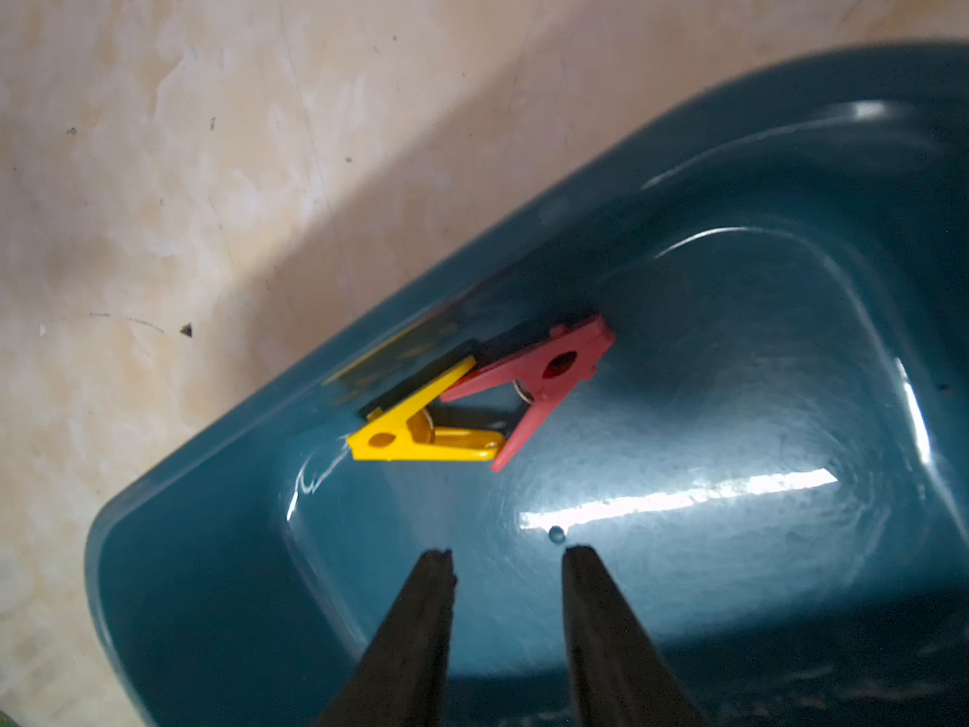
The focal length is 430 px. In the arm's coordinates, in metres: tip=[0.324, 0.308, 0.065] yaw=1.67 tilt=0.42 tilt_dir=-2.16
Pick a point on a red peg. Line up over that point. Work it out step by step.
Red peg: pixel (541, 373)
Going straight down, the gripper lands at: (552, 474)
Error right in the picture ≈ -0.002 m
Error up in the picture ≈ 0.035 m
Picture right, in the arm's axes = (cos(yaw), sin(yaw)) = (cos(1.67), sin(1.67)) = (-0.099, 0.995)
Picture up, in the arm's axes = (-sin(yaw), cos(yaw)) = (-0.995, -0.099)
Move = error right × picture right + error up × picture up = -0.002 × (-0.099, 0.995) + 0.035 × (-0.995, -0.099) = (-0.035, -0.005) m
Goal = tip + move = (0.324, 0.308) + (-0.035, -0.005) = (0.289, 0.303) m
Length of the move = √((-0.035)² + (-0.005)²) = 0.035 m
Lined up before the move (within 0.02 m)? 0.035 ≥ 0.02, so no
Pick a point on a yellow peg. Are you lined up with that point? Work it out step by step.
Yellow peg: pixel (416, 444)
Going straight down, the gripper lands at: (552, 474)
Error right in the picture ≈ -0.042 m
Error up in the picture ≈ 0.009 m
Picture right, in the arm's axes = (cos(yaw), sin(yaw)) = (cos(1.67), sin(1.67)) = (-0.099, 0.995)
Picture up, in the arm's axes = (-sin(yaw), cos(yaw)) = (-0.995, -0.099)
Move = error right × picture right + error up × picture up = -0.042 × (-0.099, 0.995) + 0.009 × (-0.995, -0.099) = (-0.005, -0.043) m
Goal = tip + move = (0.324, 0.308) + (-0.005, -0.043) = (0.319, 0.265) m
Length of the move = √((-0.005)² + (-0.043)²) = 0.043 m
Lined up (within 0.02 m)? 0.043 ≥ 0.02, so no
